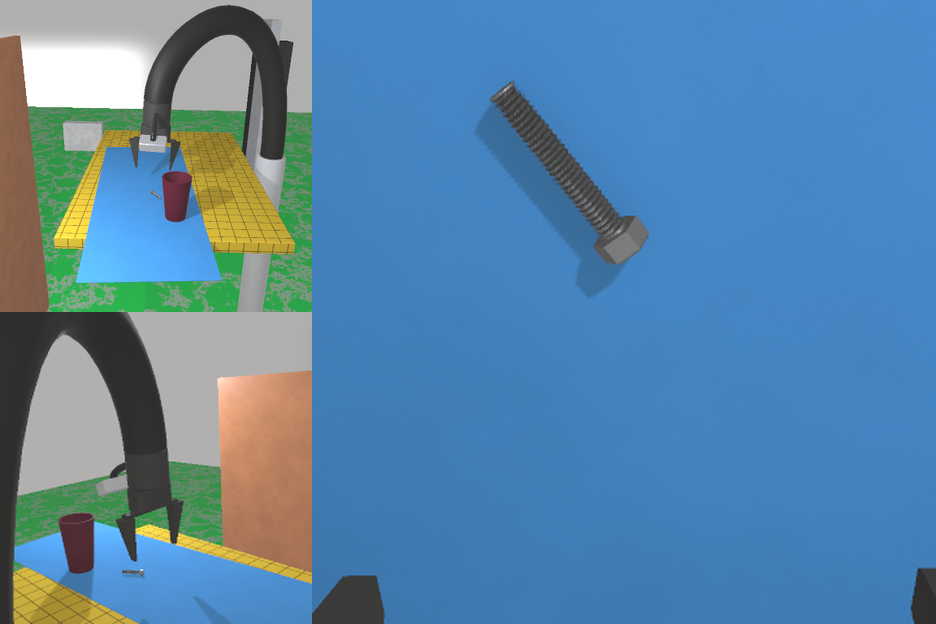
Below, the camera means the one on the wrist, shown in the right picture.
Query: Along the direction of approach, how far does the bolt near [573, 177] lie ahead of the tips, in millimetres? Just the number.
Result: 49
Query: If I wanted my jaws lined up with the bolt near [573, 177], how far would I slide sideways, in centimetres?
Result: left 1.3
